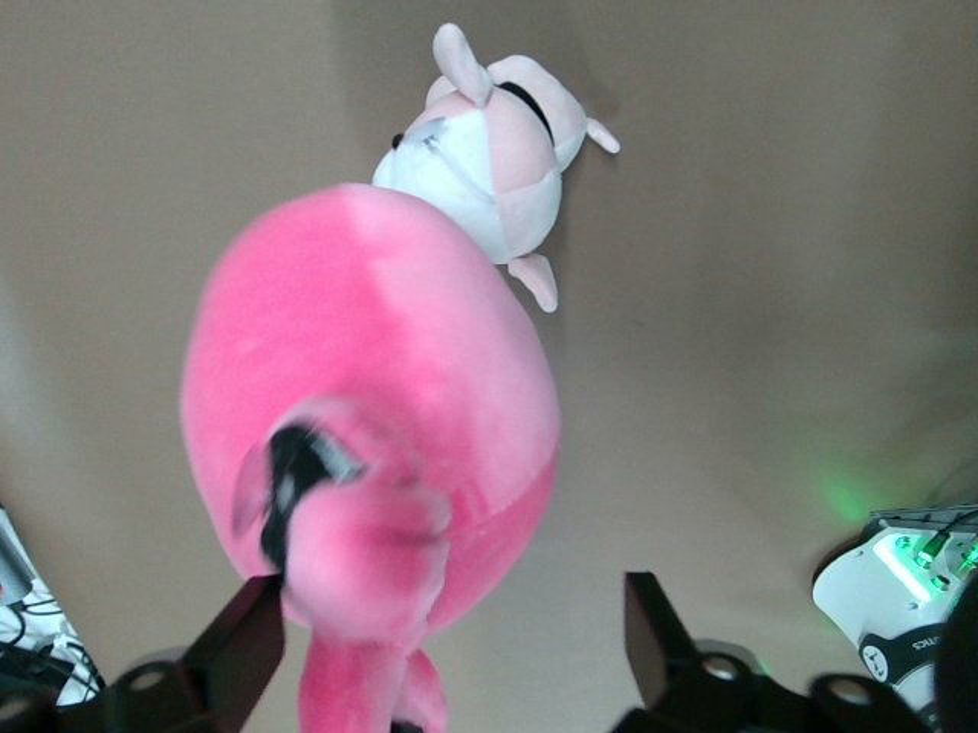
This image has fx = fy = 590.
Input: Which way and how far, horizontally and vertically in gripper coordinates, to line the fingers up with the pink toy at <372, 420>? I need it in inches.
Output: It's 0.9 in left and 1.7 in up.
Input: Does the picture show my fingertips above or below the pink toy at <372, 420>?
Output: The fingertips appear below the pink toy at <372, 420> in the picture.
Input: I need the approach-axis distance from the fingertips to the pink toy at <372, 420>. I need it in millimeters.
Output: That'd be 11 mm.
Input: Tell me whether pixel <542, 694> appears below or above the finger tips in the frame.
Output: Pixel <542, 694> appears below the finger tips in the frame.
